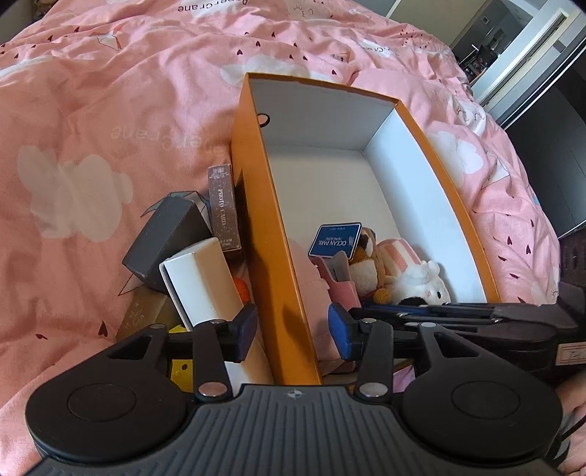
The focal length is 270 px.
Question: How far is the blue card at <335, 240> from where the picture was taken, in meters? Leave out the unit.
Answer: 0.219

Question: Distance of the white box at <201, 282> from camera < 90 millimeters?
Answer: Nope.

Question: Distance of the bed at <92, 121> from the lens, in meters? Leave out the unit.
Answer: 0.227

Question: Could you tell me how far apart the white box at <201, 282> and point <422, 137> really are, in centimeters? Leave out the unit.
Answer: 26.7

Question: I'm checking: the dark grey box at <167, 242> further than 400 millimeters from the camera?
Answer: Nope.

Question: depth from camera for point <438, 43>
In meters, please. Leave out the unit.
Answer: 0.847

